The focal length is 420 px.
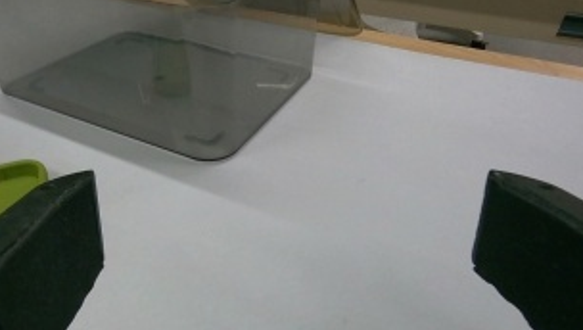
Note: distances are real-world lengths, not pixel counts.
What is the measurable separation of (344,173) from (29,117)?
0.23m

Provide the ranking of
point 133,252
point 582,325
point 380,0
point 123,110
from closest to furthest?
point 582,325 → point 133,252 → point 123,110 → point 380,0

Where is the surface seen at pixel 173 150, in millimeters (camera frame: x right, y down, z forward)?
(-77, -9, 266)

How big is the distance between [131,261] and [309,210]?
0.10 m

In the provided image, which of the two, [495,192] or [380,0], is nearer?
[495,192]

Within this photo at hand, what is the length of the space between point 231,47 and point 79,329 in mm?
154

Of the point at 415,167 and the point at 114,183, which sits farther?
the point at 415,167

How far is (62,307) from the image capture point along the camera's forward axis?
0.07 meters

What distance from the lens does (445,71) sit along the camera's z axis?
38.9cm

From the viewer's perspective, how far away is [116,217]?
21.7cm

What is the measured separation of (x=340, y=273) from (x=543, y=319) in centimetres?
12.1

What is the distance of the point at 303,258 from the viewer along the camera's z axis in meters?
0.20

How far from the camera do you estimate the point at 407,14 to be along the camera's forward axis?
4.627 feet

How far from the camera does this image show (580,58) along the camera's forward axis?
5.086ft

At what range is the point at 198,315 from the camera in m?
0.17

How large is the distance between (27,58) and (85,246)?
10.35 inches

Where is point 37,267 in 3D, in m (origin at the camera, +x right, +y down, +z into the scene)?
(-0.042, 0.017, 0.065)

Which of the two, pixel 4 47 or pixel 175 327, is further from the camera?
pixel 4 47

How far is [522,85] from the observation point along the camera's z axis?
37.5cm

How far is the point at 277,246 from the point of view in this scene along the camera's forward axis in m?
0.21

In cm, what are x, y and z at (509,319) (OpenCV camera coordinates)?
(9.2, 6.6, 18.7)

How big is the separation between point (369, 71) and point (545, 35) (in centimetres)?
117.4

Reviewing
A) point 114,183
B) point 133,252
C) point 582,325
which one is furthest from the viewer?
point 114,183
